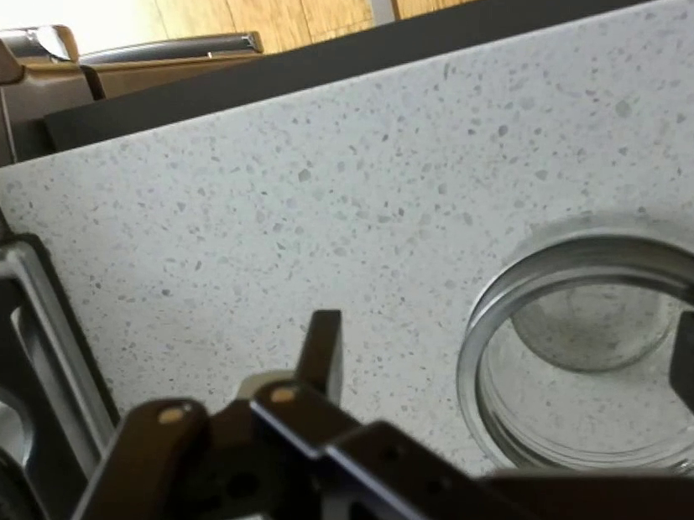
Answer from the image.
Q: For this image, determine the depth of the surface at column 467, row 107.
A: 22.1 centimetres
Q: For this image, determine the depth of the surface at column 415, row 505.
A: 8.0 centimetres
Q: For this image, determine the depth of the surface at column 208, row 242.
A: 26.9 centimetres
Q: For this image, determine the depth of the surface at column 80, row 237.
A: 28.6 centimetres
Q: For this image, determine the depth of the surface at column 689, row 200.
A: 21.1 centimetres
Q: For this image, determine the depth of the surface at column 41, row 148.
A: 32.3 centimetres
